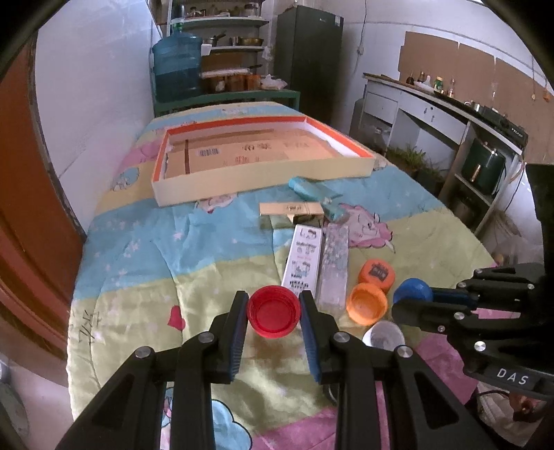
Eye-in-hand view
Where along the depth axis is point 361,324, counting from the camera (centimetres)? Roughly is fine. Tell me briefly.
Point 361,324 appears at a camera distance of 13cm.
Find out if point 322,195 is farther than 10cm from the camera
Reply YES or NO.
YES
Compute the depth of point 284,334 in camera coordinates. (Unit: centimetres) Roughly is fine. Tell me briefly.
The camera sees point 284,334 at a depth of 11cm.
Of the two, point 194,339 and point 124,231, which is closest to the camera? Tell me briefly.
Depth-wise, of point 194,339 and point 124,231, the nearer is point 194,339.
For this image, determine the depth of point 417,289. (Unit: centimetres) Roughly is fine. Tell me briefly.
Along the camera's viewing axis, point 417,289 is 11cm out.
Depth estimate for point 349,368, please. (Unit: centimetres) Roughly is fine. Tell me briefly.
Measured from the camera, point 349,368 is 6cm away.
